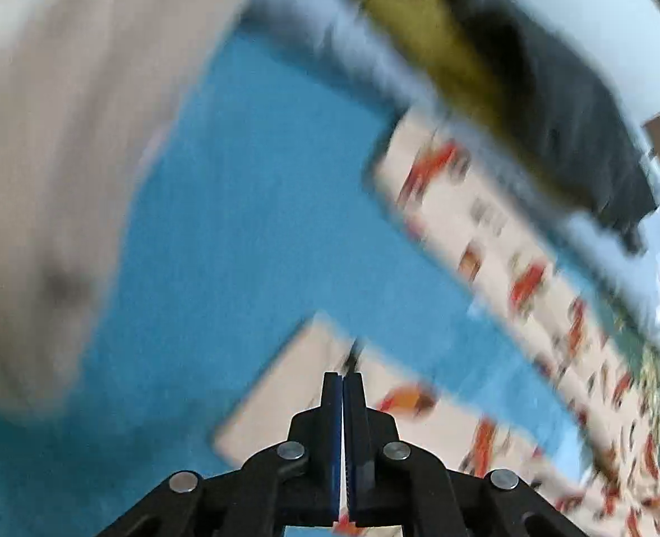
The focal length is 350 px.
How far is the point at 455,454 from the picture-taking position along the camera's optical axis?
219mm

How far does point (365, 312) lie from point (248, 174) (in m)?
0.121

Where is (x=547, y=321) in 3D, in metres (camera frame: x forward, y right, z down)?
(0.293, 0.217, 0.050)

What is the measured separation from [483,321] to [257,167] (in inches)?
8.30

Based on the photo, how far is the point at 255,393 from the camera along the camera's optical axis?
18.1 centimetres

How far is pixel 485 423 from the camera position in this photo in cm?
23.5

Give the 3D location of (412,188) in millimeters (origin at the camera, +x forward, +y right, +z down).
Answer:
(270, 67, -66)

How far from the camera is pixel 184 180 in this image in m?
0.205

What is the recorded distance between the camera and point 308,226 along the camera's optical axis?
22.5 cm

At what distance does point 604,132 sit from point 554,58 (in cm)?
9.2

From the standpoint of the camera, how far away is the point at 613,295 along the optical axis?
0.367 meters

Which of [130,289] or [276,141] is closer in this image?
[130,289]

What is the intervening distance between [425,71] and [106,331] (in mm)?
307

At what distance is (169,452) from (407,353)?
16.5 centimetres

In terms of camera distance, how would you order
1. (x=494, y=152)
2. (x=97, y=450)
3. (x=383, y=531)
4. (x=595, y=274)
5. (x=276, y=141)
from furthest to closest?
(x=595, y=274) → (x=494, y=152) → (x=276, y=141) → (x=383, y=531) → (x=97, y=450)

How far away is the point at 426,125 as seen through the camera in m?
0.284

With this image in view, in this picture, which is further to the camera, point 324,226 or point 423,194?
point 423,194

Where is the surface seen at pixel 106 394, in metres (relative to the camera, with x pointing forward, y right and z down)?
(0.151, -0.123, 0.067)

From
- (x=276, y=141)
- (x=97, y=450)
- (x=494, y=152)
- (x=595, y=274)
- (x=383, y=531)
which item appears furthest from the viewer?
(x=595, y=274)

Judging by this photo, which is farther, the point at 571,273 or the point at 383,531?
the point at 571,273

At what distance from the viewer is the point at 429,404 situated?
22.2 centimetres

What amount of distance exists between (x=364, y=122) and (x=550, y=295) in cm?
25.2

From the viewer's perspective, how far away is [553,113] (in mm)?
239
